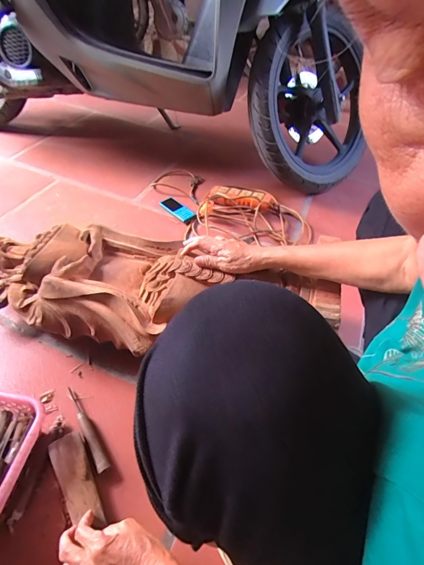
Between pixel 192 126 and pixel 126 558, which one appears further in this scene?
pixel 192 126

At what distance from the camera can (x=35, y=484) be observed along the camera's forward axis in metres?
0.512

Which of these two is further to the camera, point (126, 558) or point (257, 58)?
point (257, 58)

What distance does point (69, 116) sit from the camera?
1.412 m

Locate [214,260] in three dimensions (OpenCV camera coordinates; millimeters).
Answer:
(5, -39, 576)

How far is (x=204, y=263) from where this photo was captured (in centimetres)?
58.5

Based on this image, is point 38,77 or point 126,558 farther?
point 38,77

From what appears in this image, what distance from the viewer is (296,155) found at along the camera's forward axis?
107.1cm

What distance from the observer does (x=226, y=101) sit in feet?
3.458

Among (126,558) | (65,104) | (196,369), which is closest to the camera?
(196,369)

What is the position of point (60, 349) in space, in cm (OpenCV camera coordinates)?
(-31.3, 13.9, 67.1)

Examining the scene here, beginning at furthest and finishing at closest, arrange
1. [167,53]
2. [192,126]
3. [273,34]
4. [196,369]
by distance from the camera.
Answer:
1. [167,53]
2. [192,126]
3. [273,34]
4. [196,369]

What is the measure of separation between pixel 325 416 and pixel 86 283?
21.42 inches

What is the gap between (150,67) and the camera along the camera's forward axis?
0.927m

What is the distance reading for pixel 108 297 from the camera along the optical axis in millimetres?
583

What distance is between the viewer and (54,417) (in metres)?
0.585

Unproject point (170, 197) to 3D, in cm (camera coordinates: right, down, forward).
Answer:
(-13.9, -28.4, 107.9)

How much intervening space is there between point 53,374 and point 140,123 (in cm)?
123.3

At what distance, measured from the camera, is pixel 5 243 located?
694 mm

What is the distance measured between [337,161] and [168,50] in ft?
5.429

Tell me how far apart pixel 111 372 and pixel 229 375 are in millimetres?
573

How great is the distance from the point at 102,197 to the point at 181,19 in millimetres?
1500

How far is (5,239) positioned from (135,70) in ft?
2.086
